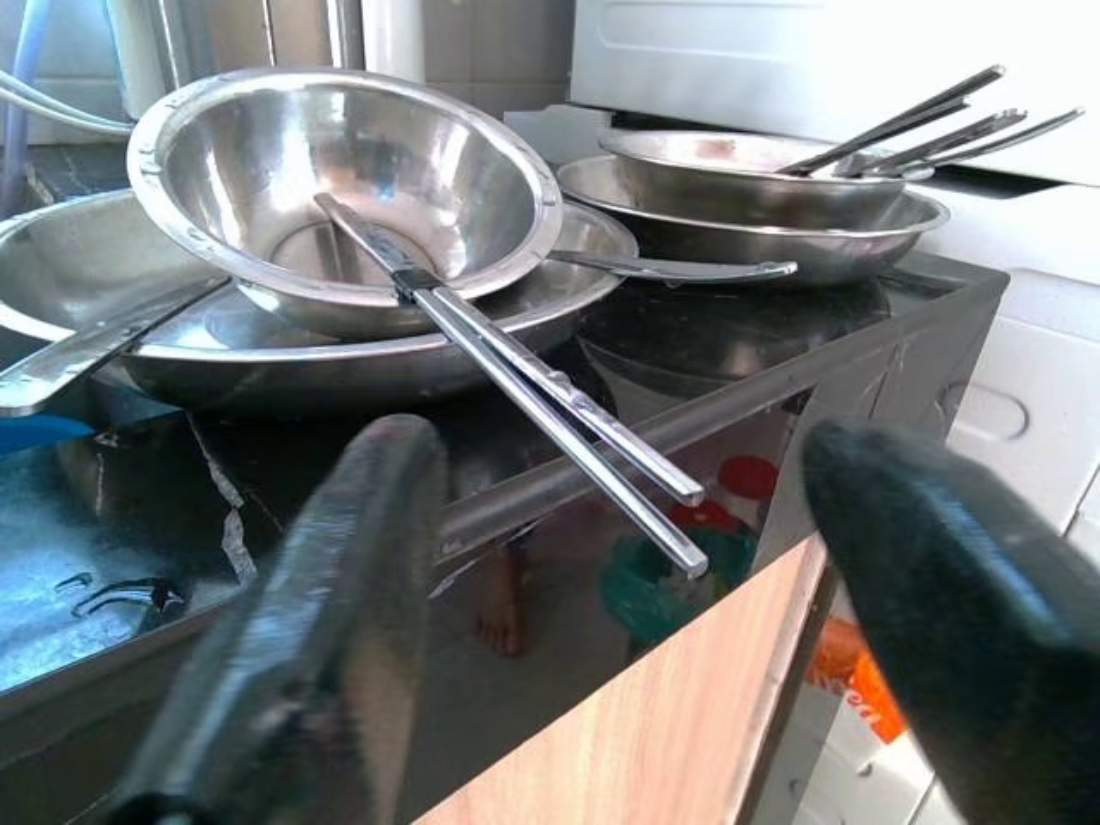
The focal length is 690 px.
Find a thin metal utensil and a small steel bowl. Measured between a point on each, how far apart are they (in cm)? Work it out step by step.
Thin metal utensil: pixel (52, 368), depth ≈ 11.6 cm
Small steel bowl: pixel (719, 172), depth ≈ 27.5 cm
Difference in the image plane ≈ 17.7 cm
Depth difference = 27.5 - 11.6 = 15.9 cm
Straight-line distance = √(difference in the image plane² + depth difference²) = √(17.7² + 15.9²) = 23.8 cm
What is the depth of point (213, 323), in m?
0.203
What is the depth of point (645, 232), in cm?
28.4
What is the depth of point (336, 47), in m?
0.374
